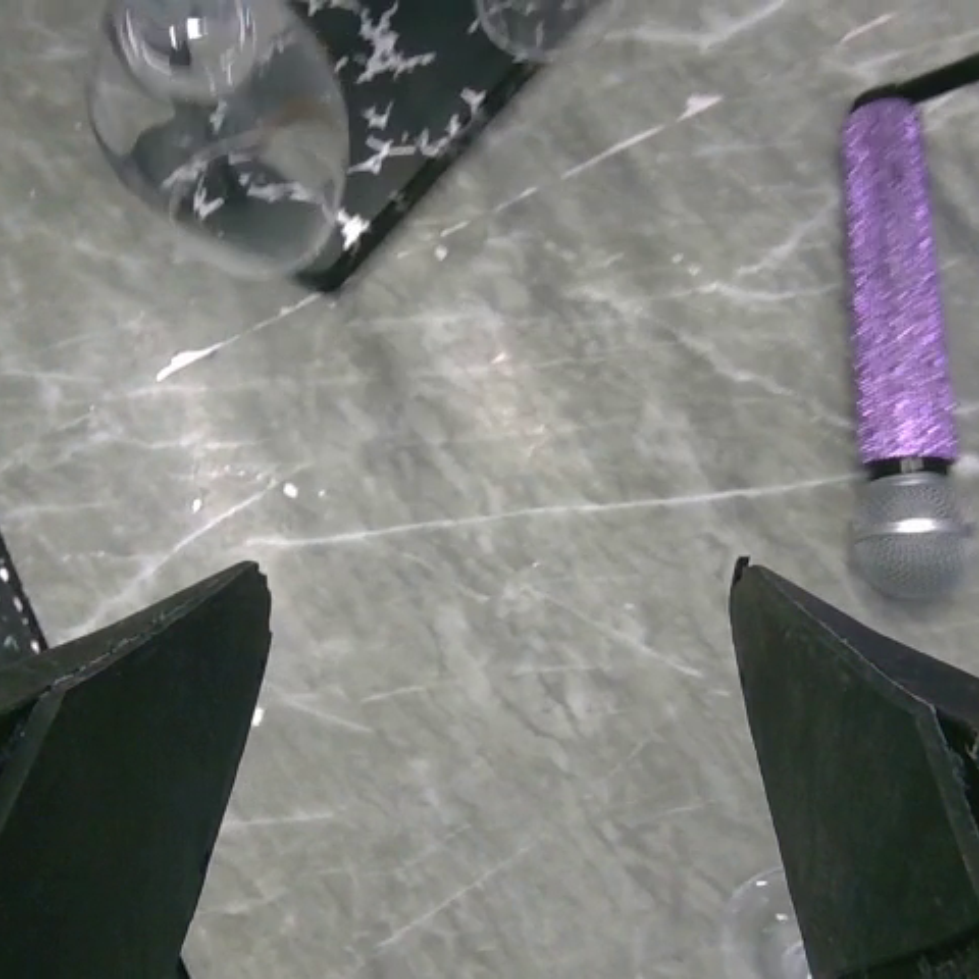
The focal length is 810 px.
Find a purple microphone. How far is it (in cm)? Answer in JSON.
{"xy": [908, 549], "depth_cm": 34.5}
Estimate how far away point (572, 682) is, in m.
0.38
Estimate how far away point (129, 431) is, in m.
0.40
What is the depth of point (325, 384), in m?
0.40
